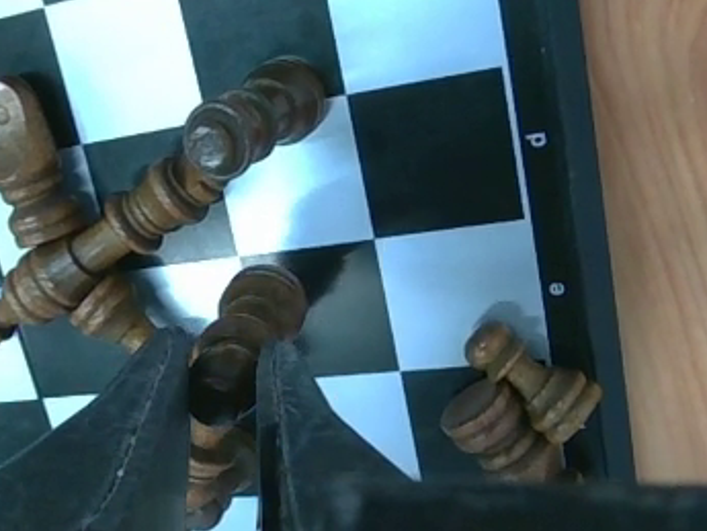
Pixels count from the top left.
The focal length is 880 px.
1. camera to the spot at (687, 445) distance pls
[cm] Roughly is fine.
around 21cm
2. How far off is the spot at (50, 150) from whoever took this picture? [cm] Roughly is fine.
around 19cm
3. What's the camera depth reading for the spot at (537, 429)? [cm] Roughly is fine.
around 19cm
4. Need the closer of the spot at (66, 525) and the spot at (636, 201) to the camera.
the spot at (66, 525)
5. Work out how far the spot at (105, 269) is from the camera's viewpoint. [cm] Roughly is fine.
around 20cm
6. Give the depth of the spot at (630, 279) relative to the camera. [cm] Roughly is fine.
around 20cm
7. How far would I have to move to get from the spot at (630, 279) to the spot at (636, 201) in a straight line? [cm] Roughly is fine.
around 2cm
